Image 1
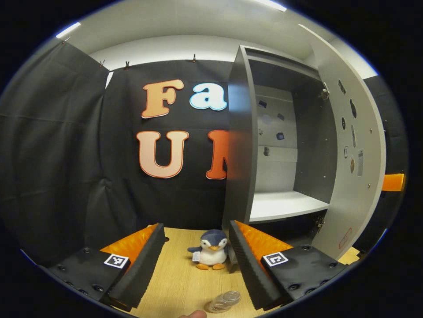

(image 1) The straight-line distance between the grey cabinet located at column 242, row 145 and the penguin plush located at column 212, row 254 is 46.0 cm.
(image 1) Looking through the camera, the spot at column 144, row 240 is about 9.9 cm away.
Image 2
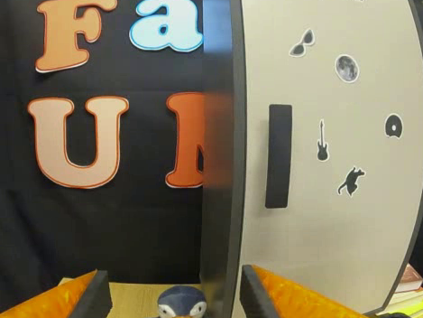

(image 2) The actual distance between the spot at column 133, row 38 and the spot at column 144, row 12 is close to 11.7 cm.
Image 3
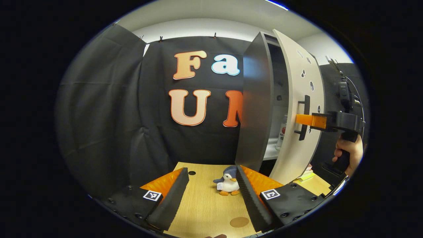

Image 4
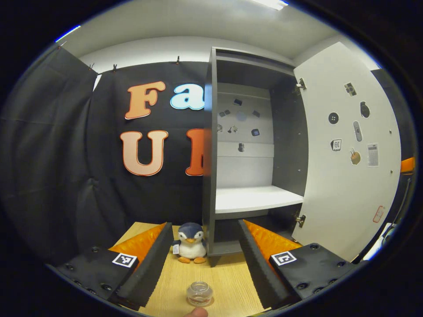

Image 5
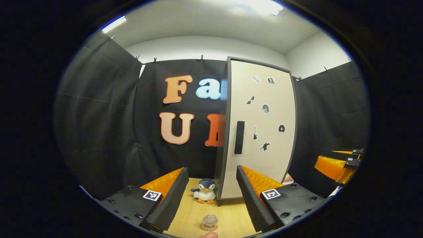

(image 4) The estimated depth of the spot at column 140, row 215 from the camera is 77.1 cm.
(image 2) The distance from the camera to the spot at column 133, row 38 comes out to 79.9 cm.
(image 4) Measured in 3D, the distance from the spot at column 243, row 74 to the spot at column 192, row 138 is 48.3 cm.
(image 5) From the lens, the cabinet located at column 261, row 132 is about 41.8 cm away.
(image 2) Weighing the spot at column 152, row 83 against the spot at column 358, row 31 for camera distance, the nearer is the spot at column 358, row 31.
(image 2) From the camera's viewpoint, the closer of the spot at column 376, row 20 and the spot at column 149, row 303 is the spot at column 376, row 20.
